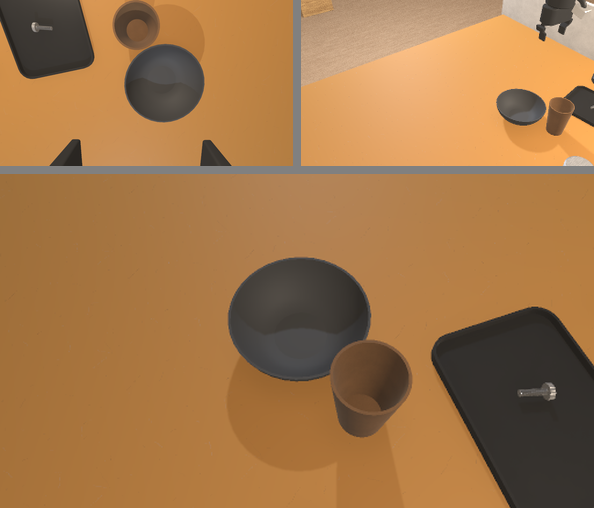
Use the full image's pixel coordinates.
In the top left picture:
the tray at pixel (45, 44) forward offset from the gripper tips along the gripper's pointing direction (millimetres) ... 301
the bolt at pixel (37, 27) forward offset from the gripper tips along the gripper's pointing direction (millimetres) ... 288
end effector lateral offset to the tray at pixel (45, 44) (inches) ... 8 to the left
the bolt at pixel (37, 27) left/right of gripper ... left
